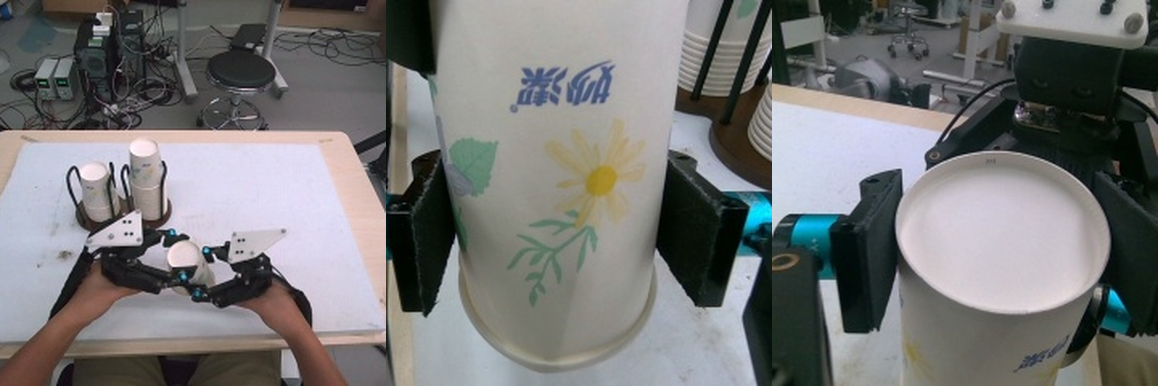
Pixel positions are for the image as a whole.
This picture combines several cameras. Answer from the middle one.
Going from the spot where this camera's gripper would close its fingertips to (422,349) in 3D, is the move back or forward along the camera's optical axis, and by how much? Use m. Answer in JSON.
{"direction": "forward", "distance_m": 0.051}

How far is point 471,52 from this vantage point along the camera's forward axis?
6.2 centimetres

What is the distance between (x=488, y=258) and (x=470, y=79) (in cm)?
4.3

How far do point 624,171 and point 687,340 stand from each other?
0.133 m

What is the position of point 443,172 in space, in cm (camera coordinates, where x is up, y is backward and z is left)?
(0.5, -9.0, 3.7)

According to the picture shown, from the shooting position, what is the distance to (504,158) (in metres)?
0.071

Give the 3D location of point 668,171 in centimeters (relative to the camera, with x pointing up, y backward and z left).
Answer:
(0.6, -9.9, -2.3)

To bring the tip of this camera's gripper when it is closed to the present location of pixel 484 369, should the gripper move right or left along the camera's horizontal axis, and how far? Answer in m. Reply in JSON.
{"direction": "left", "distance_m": 0.035}

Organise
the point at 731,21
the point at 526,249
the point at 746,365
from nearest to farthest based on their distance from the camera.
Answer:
the point at 526,249 < the point at 746,365 < the point at 731,21

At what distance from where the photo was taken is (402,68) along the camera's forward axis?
363 mm

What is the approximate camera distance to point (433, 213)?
3.20 inches

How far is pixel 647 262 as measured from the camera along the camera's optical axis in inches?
3.97

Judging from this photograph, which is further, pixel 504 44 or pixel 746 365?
pixel 746 365

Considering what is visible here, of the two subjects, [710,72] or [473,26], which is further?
[710,72]

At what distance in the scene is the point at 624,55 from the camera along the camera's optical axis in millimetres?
66

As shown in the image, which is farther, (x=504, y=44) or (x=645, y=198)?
(x=645, y=198)

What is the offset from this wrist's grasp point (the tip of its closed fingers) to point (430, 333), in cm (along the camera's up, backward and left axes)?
(-6.6, -5.7, 6.7)

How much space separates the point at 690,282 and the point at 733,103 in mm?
222

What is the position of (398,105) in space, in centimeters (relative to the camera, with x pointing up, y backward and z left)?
(8.5, -31.3, 17.4)

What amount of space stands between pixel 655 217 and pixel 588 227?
0.074ft

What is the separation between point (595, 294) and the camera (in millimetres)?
91

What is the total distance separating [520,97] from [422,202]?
33mm

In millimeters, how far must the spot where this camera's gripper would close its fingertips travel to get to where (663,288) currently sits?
111

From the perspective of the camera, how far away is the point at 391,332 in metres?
0.168

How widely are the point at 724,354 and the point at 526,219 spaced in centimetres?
14.4

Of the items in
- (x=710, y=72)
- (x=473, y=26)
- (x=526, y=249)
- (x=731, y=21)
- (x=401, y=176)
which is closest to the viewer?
(x=473, y=26)

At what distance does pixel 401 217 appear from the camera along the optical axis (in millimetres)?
69
